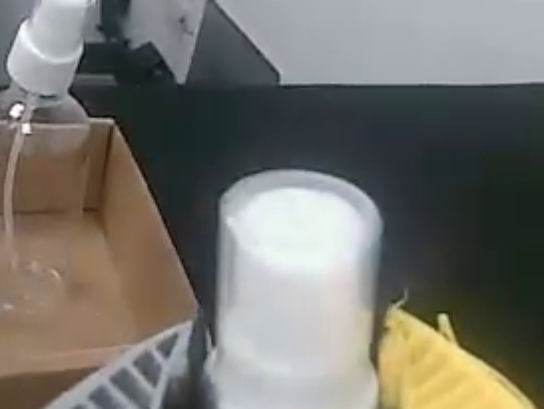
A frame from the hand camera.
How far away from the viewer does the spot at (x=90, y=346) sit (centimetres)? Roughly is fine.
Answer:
39
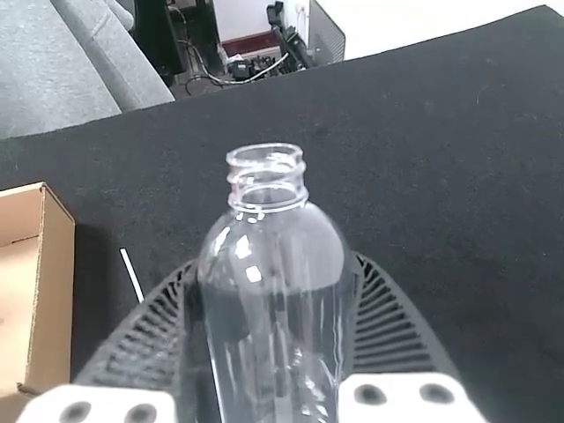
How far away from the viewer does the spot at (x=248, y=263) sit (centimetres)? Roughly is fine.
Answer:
10
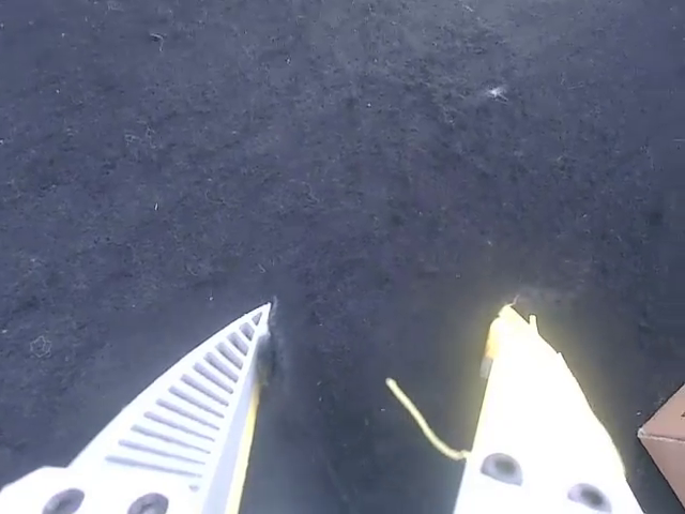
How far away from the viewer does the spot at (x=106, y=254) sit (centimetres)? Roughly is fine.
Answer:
20
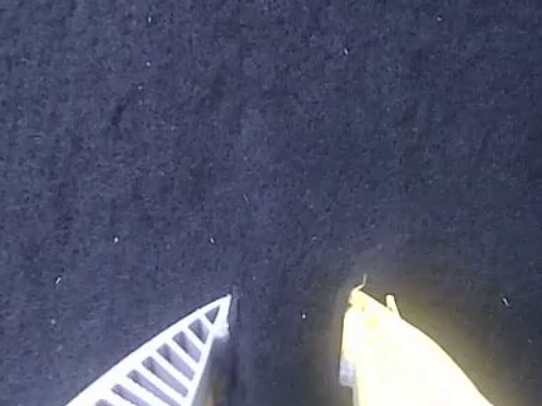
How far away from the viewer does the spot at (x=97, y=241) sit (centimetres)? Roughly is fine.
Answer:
17
